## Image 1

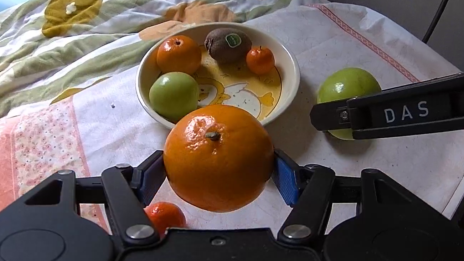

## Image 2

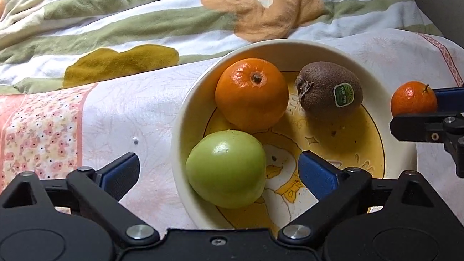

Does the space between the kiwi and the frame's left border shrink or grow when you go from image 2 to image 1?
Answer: Shrink.
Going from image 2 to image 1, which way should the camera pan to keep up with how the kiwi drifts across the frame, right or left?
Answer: Left.
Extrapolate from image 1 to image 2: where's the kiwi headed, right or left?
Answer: Right.
